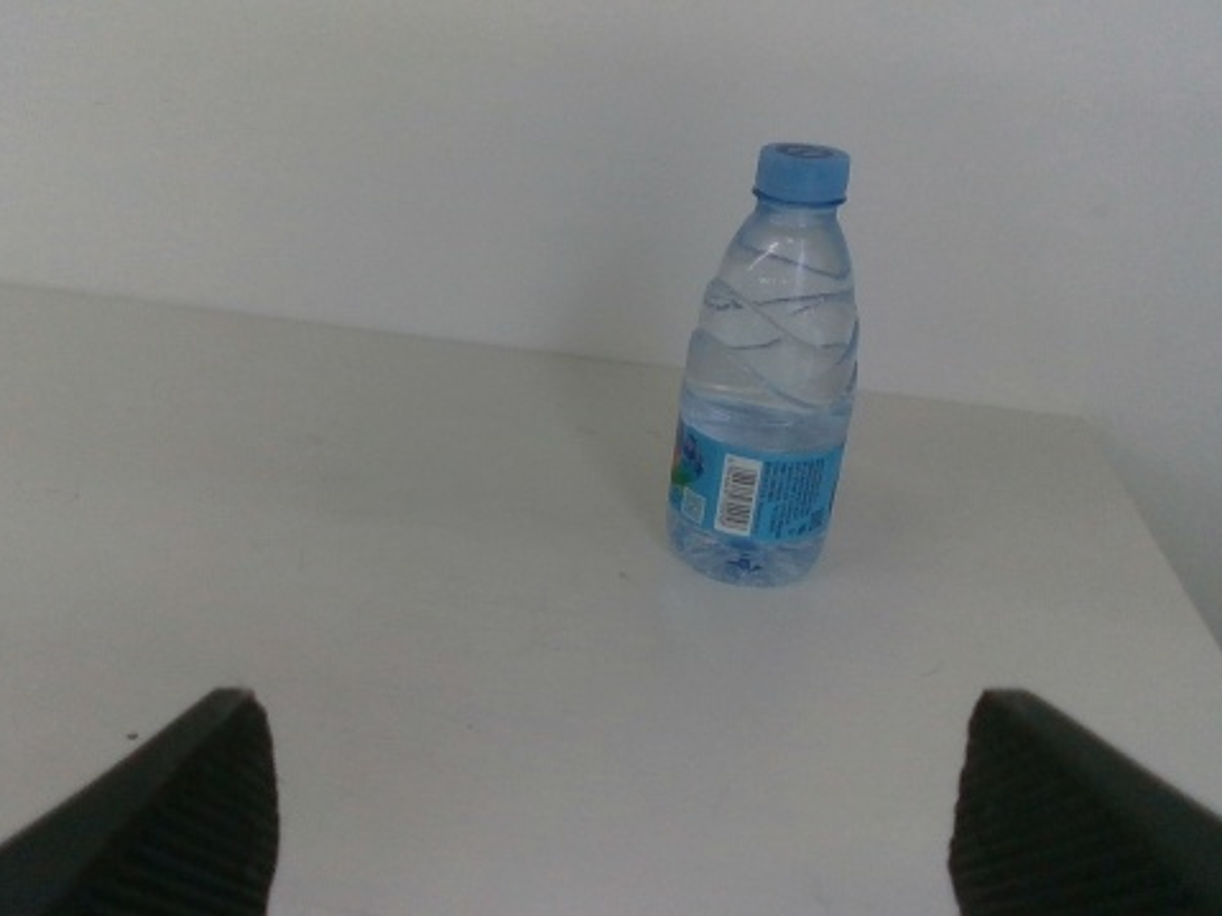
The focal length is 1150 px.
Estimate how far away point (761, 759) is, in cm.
37.4
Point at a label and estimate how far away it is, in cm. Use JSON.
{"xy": [753, 493], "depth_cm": 44.0}
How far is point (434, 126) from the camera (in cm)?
61.1
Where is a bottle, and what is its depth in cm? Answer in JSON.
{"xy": [771, 376], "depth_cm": 41.8}
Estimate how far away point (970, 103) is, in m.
0.569
